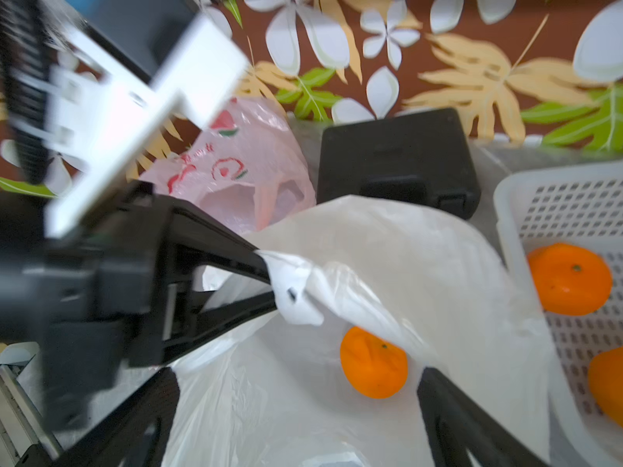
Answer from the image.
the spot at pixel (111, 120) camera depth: 9 cm
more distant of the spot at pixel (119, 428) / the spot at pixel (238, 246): the spot at pixel (238, 246)
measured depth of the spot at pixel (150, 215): 10 cm
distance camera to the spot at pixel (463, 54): 42 cm
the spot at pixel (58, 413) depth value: 8 cm
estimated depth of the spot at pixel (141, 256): 8 cm
